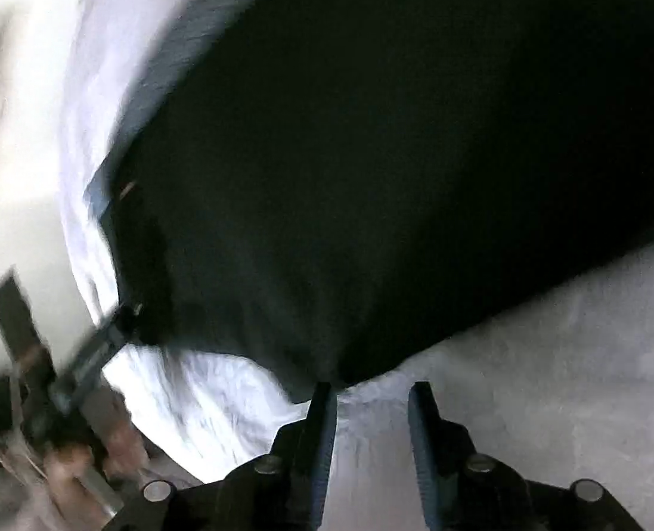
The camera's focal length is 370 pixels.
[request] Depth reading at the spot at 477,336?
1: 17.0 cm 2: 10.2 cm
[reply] 2: 10.2 cm
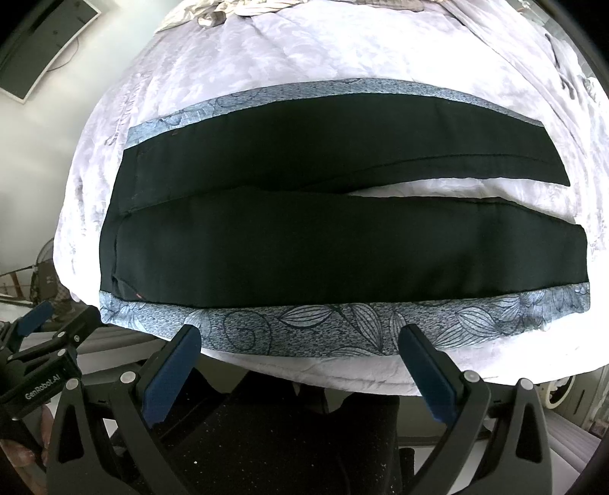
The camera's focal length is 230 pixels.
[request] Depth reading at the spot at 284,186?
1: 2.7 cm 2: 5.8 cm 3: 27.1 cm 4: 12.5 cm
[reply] 3: 27.1 cm
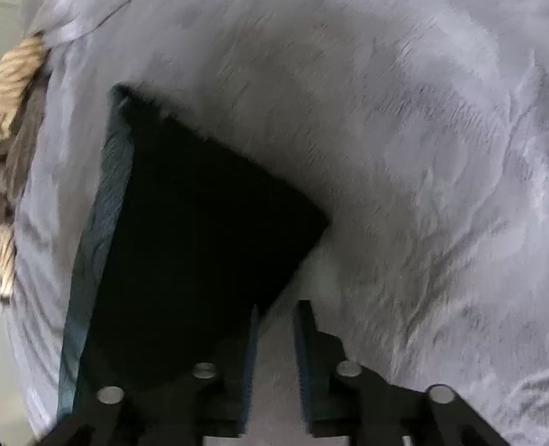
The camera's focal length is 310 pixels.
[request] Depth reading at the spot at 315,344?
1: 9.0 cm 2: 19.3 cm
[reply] 1: 9.0 cm
